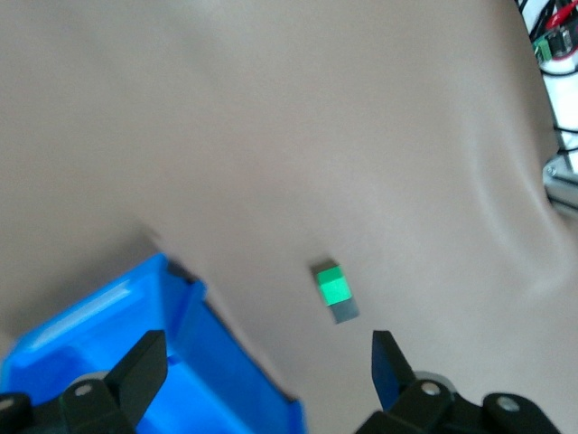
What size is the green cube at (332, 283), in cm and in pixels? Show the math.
Physical span ≈ 5.2 cm
Edge pixels: (327, 270), (339, 302)
Apparent span = √((339 − 327)² + (302 − 270)²) = 34 px
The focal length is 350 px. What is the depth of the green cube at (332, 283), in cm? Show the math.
Distance from the camera = focal length × physical span / apparent span = 350 × 5.2 / 34 = 53.5 cm
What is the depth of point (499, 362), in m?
0.582
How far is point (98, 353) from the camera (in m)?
0.533
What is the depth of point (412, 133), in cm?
44.2
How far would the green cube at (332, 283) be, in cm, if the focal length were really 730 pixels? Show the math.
Distance from the camera = focal length × physical span / apparent span = 730 × 5.2 / 34 = 111.6 cm
